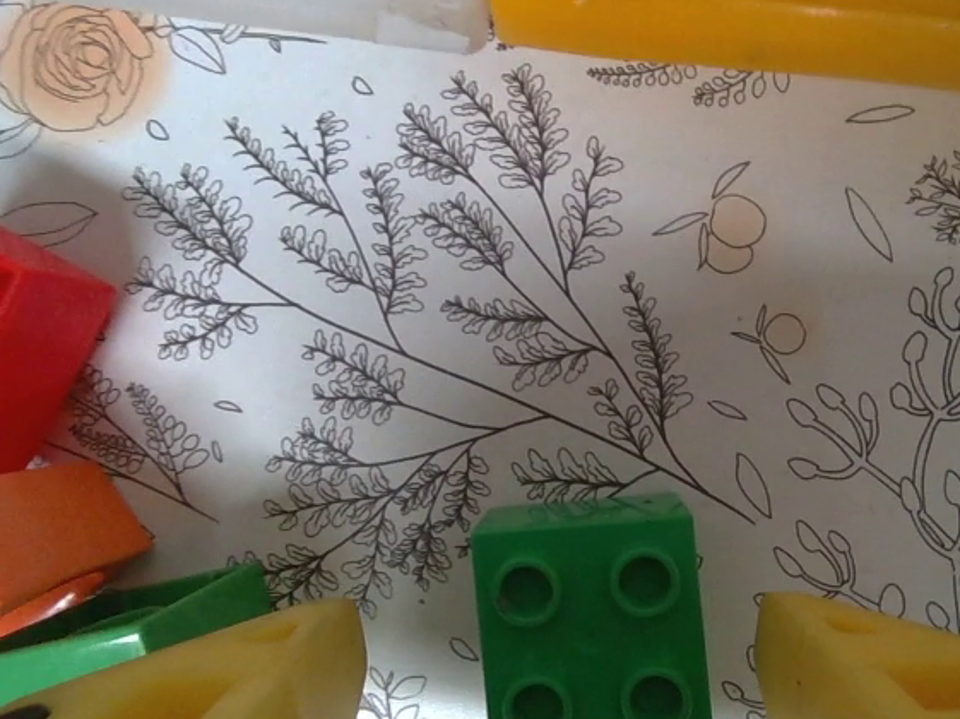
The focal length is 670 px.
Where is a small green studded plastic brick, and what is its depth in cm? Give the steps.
Location: (587, 586)
Edges: (481, 634), (700, 613)
Apparent span = √((700 − 481)² + (634 − 613)²) = 220 px
Real span ≈ 3.0 cm
Depth = focal length × real span ÷ apparent span = 670 × 3.0 ÷ 220 = 9.1 cm
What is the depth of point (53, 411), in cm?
11.1
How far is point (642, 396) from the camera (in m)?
0.11
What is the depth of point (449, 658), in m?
0.11
